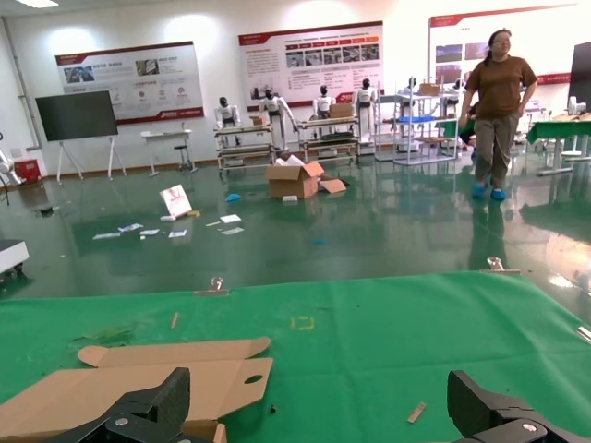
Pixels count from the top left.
What's the camera depth reading for the spot at pixel 380,285? [m]

0.73 m

Locate a stand with one point.

112,151

How far would I have to move to get from the spot at pixel 441,290 to the spot at pixel 123,193 in a straight line? [m]

5.79 m

